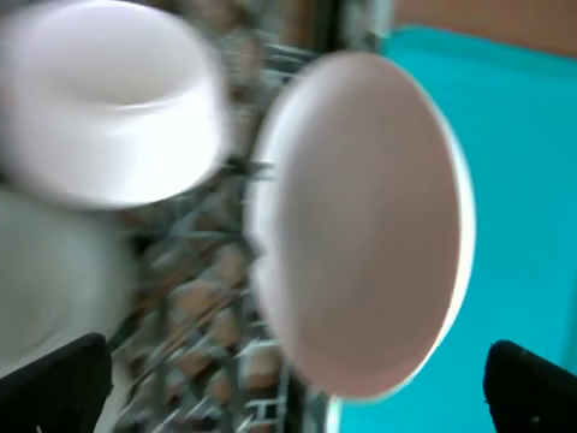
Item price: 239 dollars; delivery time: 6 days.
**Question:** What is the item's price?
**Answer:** 239 dollars

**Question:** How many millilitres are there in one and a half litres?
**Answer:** 1500 millilitres

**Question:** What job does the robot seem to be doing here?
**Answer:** It seems to be handling dishes at a drying rack.

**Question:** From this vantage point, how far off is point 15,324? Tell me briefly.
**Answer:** Maybe 19.1 centimetres.

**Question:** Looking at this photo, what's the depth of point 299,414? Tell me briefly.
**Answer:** Estimated at 30.2 centimetres.

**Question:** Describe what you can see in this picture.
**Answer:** A blurry close-up shows pale, rounded dishes on a metal wire rack beside a bright teal surface, with dark gripper tips at the lower corners.

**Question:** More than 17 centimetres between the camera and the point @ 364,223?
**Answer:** Yep

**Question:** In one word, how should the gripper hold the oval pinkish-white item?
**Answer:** Gently

